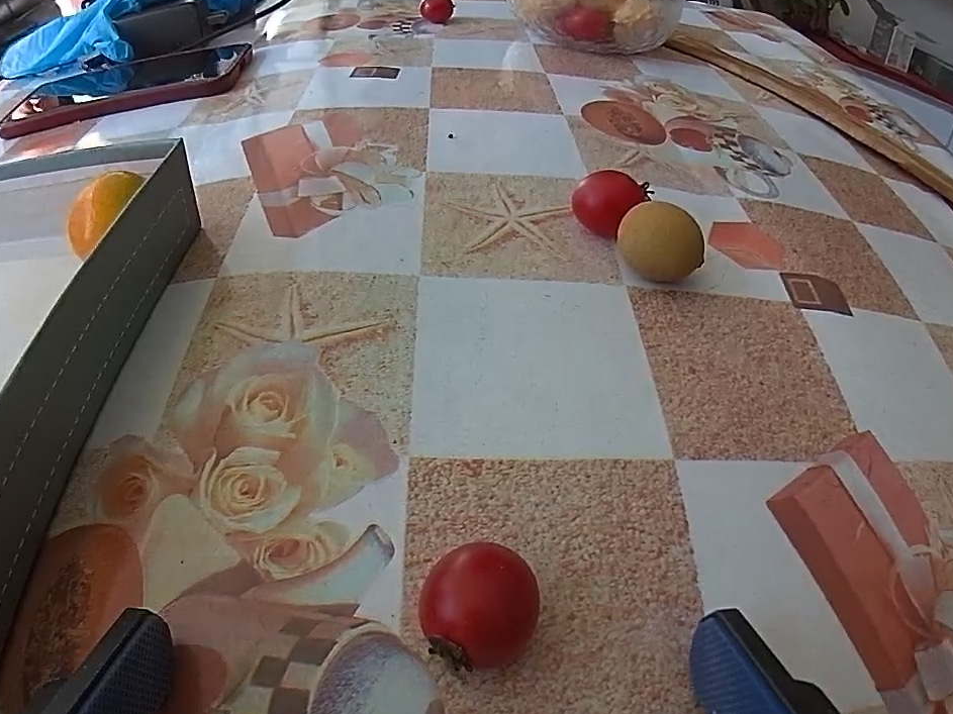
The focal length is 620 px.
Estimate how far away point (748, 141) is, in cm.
25.8
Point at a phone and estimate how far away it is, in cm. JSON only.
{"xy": [126, 89], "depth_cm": 28.9}
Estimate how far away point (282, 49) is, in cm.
33.0
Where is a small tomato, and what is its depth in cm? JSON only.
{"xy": [436, 7], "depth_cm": 35.3}
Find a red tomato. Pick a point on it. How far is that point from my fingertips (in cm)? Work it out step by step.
Where the fingertips would meet: at (430, 602), depth: about 13.1 cm
Red tomato: at (479, 604), depth: about 10.1 cm
Ahead = object depth - fingertip depth = 10.1 - 13.1 = -3.0 cm
Right of the fingertips: about 0.8 cm
Down from the fingertips: about -0.7 cm
Distance = sqrt(ahead^2 + right^2 + down^2) = sqrt((-3.0)^2 + 0.8^2 + (-0.7)^2) = 3.2 cm
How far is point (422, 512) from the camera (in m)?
0.132
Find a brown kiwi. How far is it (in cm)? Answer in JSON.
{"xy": [661, 240], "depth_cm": 16.7}
